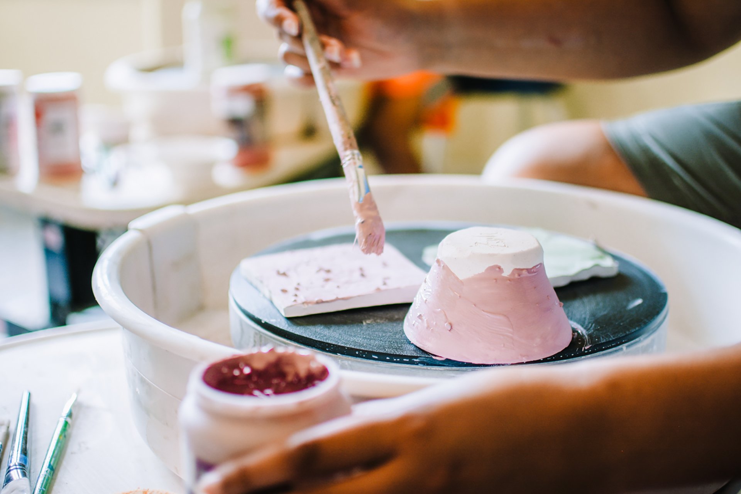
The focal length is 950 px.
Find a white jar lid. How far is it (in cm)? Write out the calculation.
Location: (242, 75)
Edge pixels: (211, 78), (275, 71)
Size in pixels = sqrt((275 - 211)**2 + (78 - 71)**2) = 64 px
Actual size ~ 7.6 cm
Distance from the camera = focal length * actual size / size in pixels = 950 * 7.6 / 64 = 112.8 cm
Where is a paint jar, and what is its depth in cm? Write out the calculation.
Location: (56, 123)
Edge pixels: (53, 73), (60, 178)
Size in pixels = sqrt((60 - 53)**2 + (178 - 73)**2) = 105 px
Actual size ~ 11.8 cm
Distance from the camera = focal length * actual size / size in pixels = 950 * 11.8 / 105 = 106.8 cm
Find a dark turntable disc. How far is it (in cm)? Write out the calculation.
Location: (384, 326)
Edge pixels: (236, 305), (665, 308)
Size in pixels = sqrt((665 - 236)**2 + (308 - 305)**2) = 429 px
Actual size ~ 31.9 cm
Distance from the camera = focal length * actual size / size in pixels = 950 * 31.9 / 429 = 70.6 cm
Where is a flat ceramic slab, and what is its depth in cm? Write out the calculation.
Location: (333, 279)
Edge pixels: (245, 278), (423, 278)
Size in pixels = 423 - 245 = 178 px
Actual size ~ 13.8 cm
Distance from the camera = focal length * actual size / size in pixels = 950 * 13.8 / 178 = 73.7 cm
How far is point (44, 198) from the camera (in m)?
1.009
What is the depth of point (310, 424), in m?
0.509
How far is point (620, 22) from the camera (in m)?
0.881
